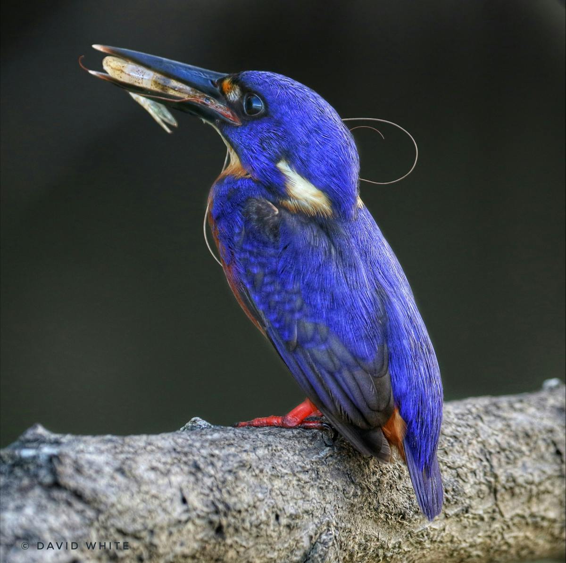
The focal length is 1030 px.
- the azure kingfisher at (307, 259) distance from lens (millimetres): 278
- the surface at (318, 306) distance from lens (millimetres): 273
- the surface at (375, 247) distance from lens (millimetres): 288
